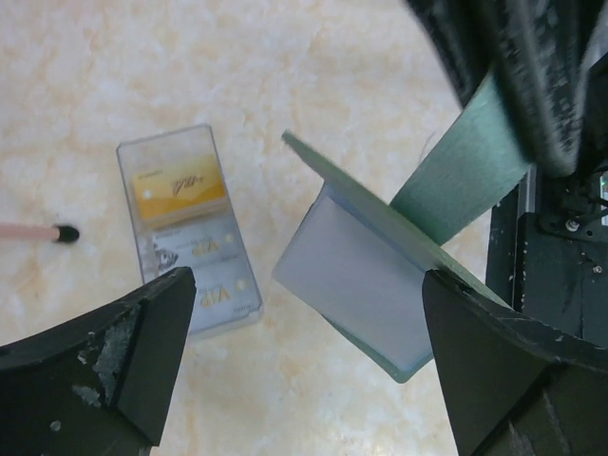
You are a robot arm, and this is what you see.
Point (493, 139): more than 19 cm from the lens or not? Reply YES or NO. NO
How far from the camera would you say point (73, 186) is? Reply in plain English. It's about 45.1 cm away.
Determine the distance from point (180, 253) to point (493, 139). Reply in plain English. 36.8 cm or so.
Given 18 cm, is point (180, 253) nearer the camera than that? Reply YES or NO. NO
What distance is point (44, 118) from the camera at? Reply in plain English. Approximately 48.2 cm.
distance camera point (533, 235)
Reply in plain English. Approximately 45.2 cm.
